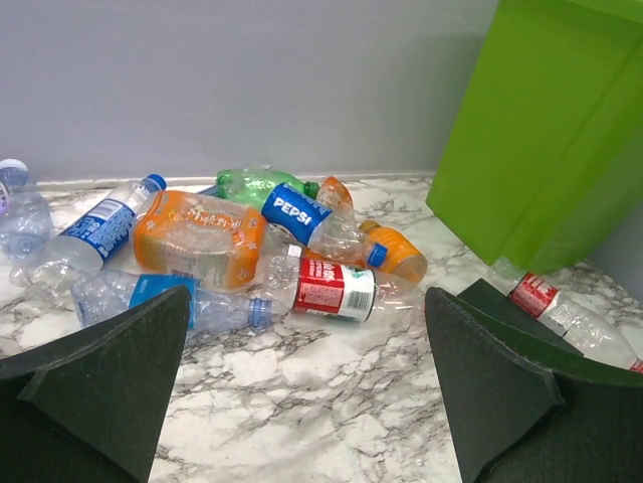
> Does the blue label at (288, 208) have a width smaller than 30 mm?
no
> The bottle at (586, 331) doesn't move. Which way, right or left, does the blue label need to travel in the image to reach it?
right
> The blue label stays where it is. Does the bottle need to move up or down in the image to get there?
up
